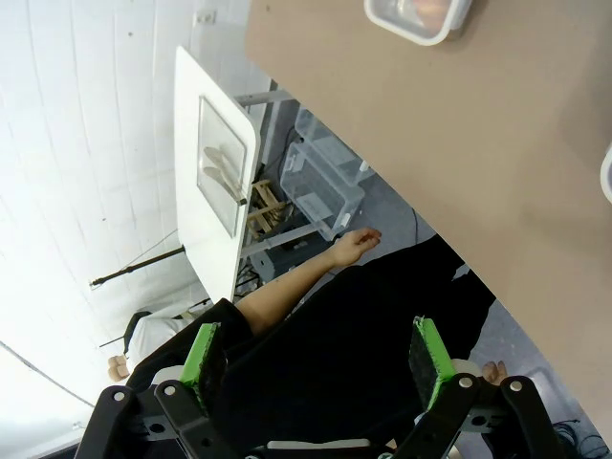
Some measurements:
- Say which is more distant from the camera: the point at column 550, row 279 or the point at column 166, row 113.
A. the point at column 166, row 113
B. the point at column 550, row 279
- A.
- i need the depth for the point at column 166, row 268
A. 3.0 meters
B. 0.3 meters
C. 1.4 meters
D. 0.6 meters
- A.
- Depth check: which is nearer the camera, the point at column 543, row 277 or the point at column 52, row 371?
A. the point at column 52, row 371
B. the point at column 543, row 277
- B.
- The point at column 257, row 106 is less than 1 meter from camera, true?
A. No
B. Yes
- A.
